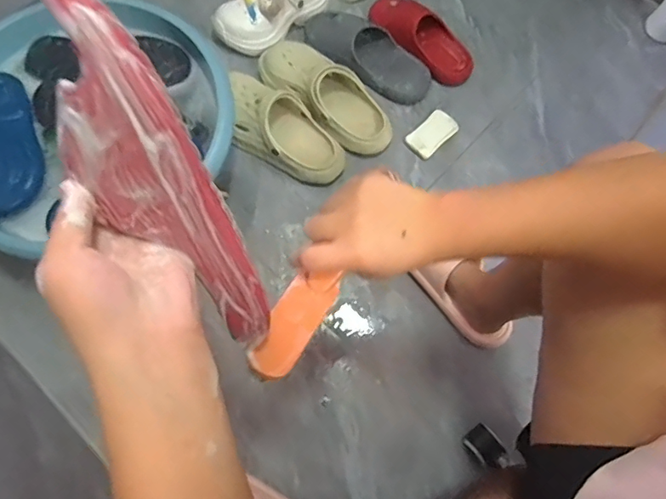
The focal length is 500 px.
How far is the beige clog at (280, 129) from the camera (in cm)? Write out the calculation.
Edges: (233, 99), (345, 162)
Physical size ≈ 23.5 cm
Apparent size = √((345 - 233)² + (162 - 99)²) = 129 px
Distance from the camera = focal length × physical size / apparent size = 500 × 23.5 / 129 = 91.1 cm
